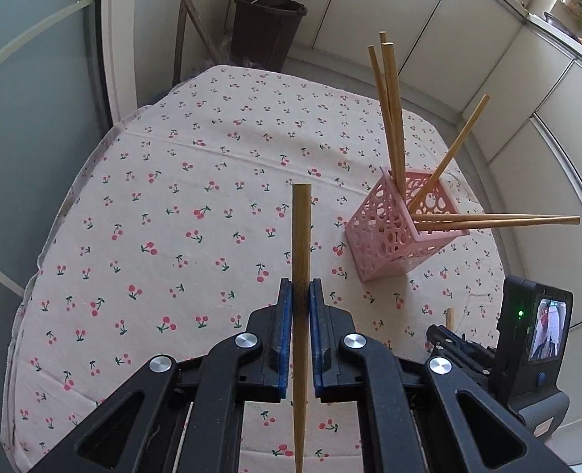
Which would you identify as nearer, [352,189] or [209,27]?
[352,189]

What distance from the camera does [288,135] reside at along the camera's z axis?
0.36 m

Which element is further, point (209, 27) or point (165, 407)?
point (209, 27)

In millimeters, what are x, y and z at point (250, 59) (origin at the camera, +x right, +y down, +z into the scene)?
(-146, -605, 799)

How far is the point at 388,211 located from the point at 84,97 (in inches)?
15.08

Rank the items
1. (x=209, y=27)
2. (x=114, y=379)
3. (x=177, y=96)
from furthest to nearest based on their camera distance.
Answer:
(x=209, y=27) → (x=177, y=96) → (x=114, y=379)

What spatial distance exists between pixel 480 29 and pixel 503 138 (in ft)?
1.64

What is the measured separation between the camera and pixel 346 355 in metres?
0.07

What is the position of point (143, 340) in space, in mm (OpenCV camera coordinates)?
(-126, 90, 199)

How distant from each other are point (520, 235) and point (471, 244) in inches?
24.61

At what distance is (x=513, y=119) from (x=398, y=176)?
1050 millimetres

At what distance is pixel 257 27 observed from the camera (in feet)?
2.28

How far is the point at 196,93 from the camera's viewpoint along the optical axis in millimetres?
377

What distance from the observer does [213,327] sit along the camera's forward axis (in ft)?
0.73

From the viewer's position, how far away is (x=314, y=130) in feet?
1.24

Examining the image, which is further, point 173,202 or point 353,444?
point 173,202

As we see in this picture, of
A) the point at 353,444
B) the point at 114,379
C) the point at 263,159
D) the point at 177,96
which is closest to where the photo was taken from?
the point at 114,379

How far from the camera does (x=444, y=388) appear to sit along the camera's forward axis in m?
0.05

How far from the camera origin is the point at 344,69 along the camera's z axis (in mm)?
1059

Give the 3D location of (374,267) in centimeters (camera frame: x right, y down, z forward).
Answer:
(8.2, 3.1, 26.2)

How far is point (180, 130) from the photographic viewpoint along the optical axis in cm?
32.8

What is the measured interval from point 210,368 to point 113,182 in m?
0.28

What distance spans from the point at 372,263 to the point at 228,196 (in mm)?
168
